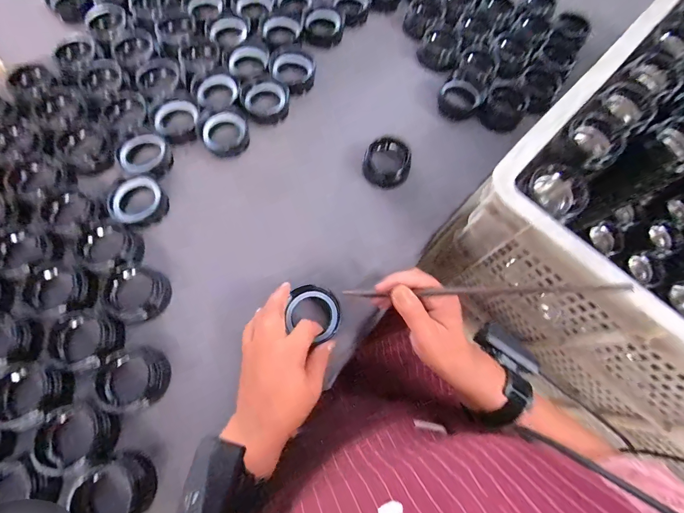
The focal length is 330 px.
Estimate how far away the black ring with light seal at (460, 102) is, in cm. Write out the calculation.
Edges: (437, 99), (483, 99)
True size: about 7.2 cm
Apparent size = 483 - 437 = 46 px
Depth = focal length * true size / apparent size = 330 * 7.2 / 46 = 51.7 cm
